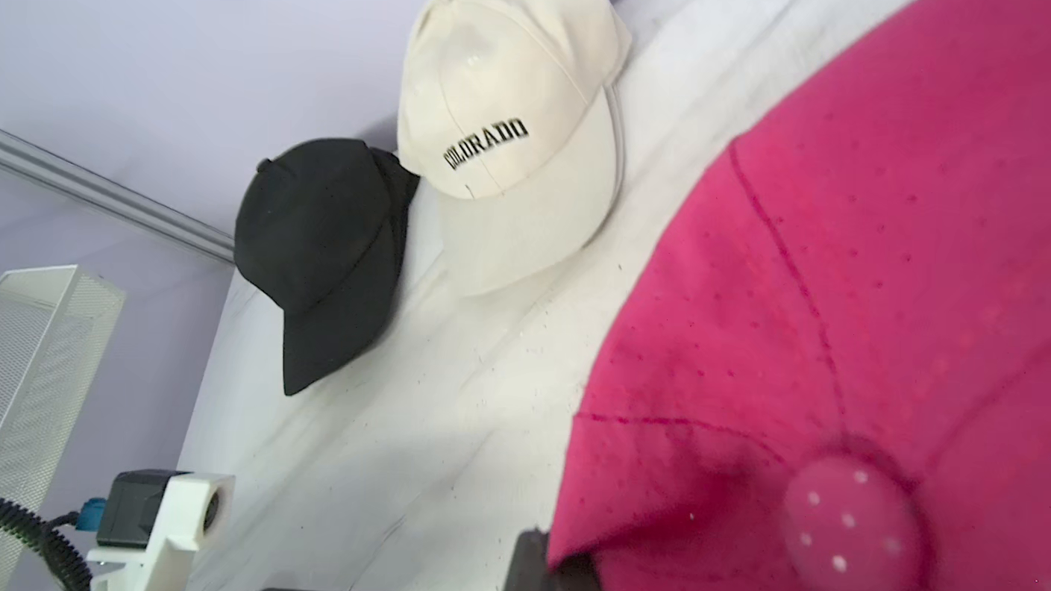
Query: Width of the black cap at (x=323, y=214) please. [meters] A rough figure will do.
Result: 0.17m
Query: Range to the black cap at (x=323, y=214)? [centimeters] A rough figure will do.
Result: 46cm
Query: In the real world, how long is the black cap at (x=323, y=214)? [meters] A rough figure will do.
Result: 0.24m
